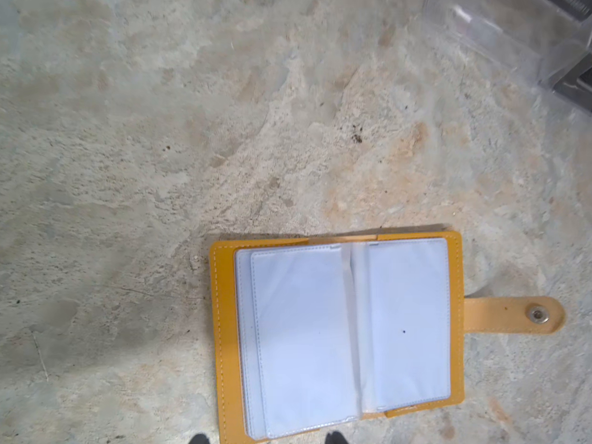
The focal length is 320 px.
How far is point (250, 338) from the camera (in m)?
0.17
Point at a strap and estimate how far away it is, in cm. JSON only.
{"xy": [531, 314], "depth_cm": 18.8}
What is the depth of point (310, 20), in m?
0.19
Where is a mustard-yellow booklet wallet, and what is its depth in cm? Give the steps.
Pixel: (341, 324)
Endpoints: (216, 345), (559, 327)
Size in the image = sqrt((559 - 216)**2 + (345 - 327)**2) = 343 px
Actual size ~ 19.5 cm
Distance = focal length * actual size / size in the image = 320 * 19.5 / 343 = 18.2 cm
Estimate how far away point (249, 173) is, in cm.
17.8
